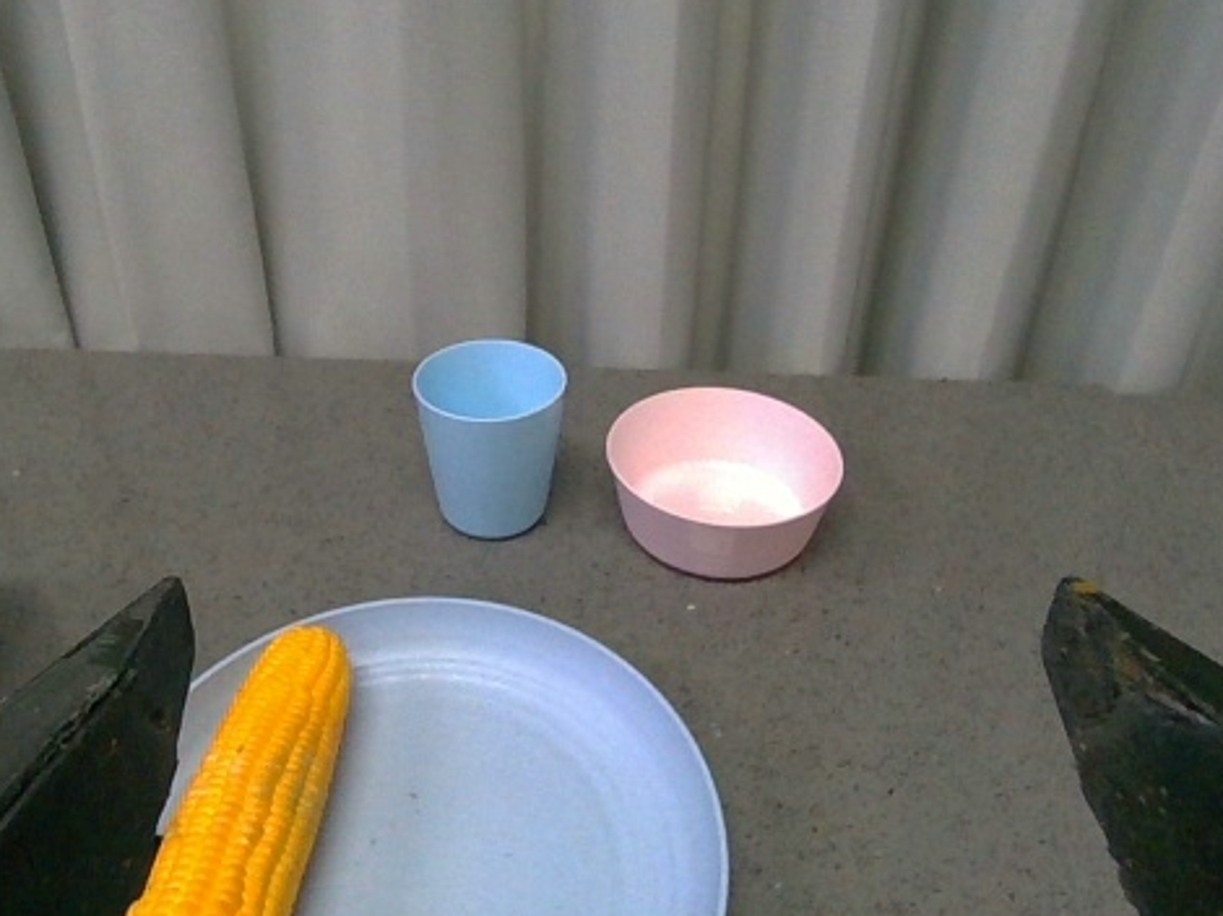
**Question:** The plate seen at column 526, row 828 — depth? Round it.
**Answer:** It's 15 in away.

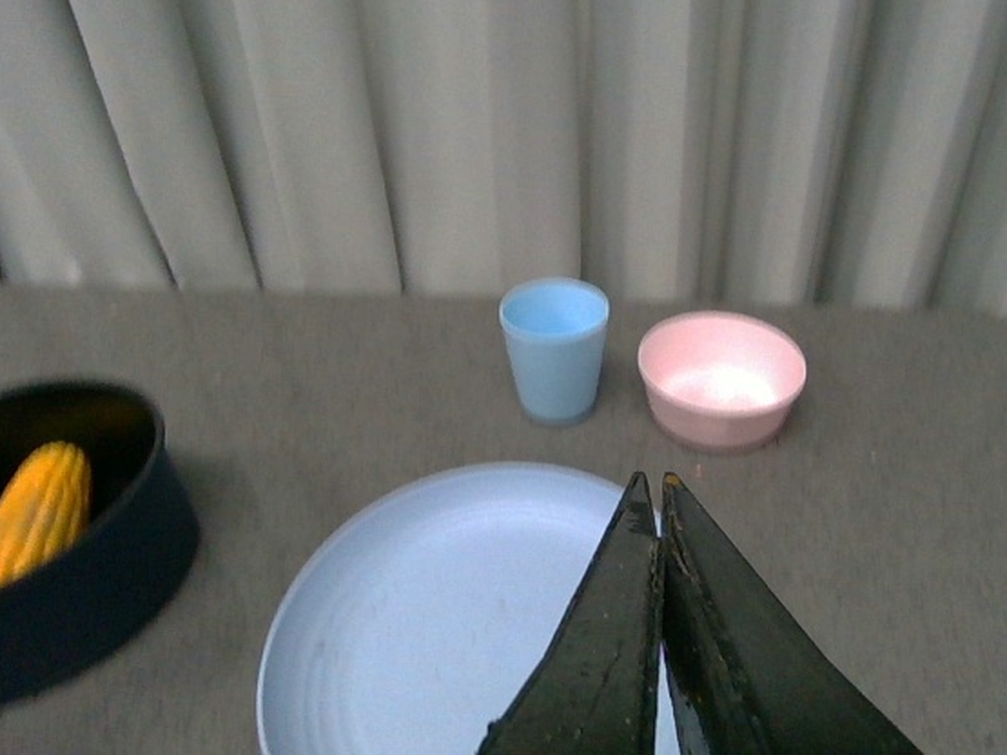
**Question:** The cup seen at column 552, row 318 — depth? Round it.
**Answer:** It's 22 in away.

